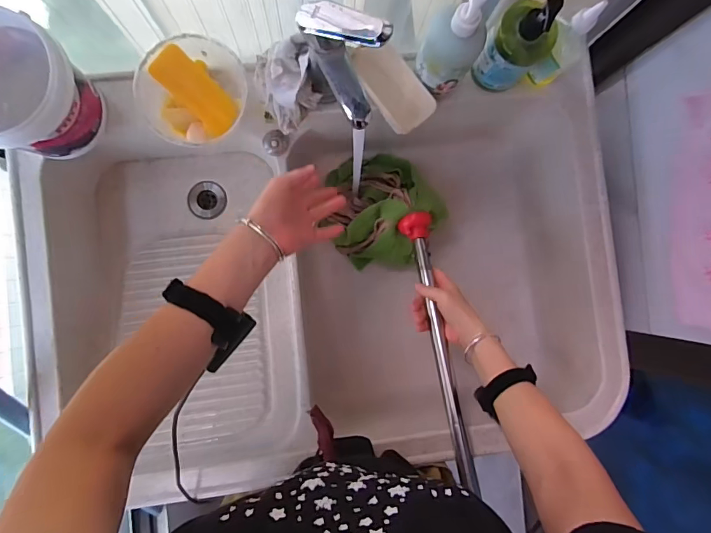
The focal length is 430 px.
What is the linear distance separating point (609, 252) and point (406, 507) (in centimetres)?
53.5

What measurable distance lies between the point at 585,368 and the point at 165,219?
0.738m

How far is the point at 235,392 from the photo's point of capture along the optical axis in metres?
0.652

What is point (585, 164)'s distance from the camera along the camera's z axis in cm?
65.0

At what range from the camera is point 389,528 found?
26.3cm

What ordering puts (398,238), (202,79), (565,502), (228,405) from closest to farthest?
(565,502) < (202,79) < (228,405) < (398,238)

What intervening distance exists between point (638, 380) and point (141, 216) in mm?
1426

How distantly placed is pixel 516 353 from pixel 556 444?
1.380ft

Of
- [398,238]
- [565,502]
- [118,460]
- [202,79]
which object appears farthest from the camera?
[398,238]

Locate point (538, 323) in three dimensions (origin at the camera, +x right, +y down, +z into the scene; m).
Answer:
(0.336, 0.105, 0.786)

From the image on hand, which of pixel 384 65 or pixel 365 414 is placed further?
pixel 365 414

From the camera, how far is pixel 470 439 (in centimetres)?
61.9

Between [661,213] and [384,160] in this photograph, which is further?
[384,160]

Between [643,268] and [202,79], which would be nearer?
[202,79]

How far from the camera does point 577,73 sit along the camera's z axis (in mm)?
650

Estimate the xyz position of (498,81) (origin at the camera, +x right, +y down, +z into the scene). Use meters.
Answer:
(0.203, -0.262, 0.604)

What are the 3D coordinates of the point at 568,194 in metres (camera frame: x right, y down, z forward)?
(0.336, -0.113, 0.672)

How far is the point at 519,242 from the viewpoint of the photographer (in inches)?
31.79

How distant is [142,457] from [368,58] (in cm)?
62.2

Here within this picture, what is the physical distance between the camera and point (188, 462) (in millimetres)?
607

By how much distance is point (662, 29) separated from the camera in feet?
1.943

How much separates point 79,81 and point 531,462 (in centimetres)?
68.1

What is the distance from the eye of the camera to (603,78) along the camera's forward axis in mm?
699
